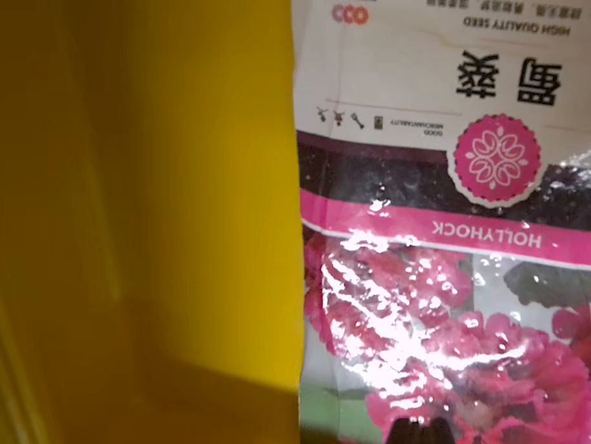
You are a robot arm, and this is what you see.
What's the camera depth reading for point (526, 31)? (Unit: m) Answer: about 0.087m
What's the range from the camera to point (415, 79)? (Unit: m) Answer: about 0.103m
Compare the depth of point (584, 64) and point (236, 201). Which is farther? Answer: point (236, 201)
Guess how far point (281, 239) is from the lens. (Unit: m) Answer: about 0.150m
Estimate how far point (526, 31) lies from point (247, 208) in the physical scene. (Unit: m) Answer: about 0.098m
Given point (247, 208) and point (432, 77), return the one farther from the camera. Answer: point (247, 208)
